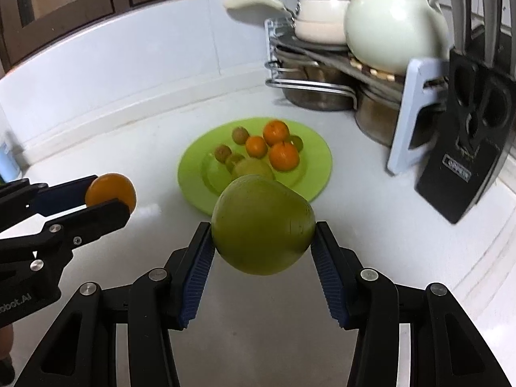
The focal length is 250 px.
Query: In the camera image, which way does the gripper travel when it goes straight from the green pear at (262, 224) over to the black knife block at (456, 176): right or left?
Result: right
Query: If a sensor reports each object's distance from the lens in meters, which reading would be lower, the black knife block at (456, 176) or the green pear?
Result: the green pear
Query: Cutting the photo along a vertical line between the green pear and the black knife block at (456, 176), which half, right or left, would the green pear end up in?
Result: left
